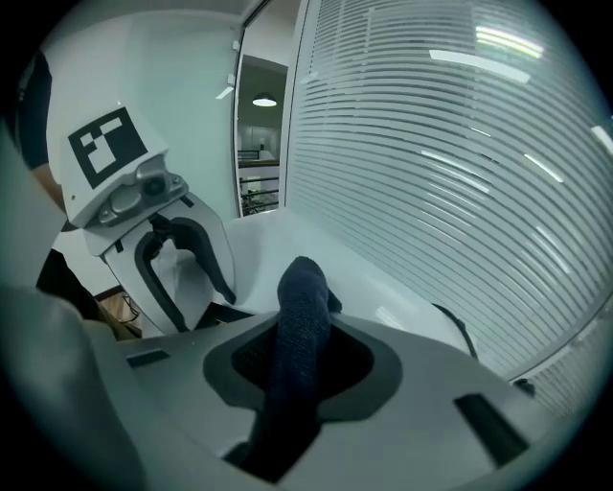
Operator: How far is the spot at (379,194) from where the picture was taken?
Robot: The estimated depth of the spot at (379,194) from the camera is 0.339 m.
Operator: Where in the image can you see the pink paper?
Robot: This image doesn't seem to have a pink paper in it.
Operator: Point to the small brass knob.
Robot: No small brass knob in view, so I can't say.
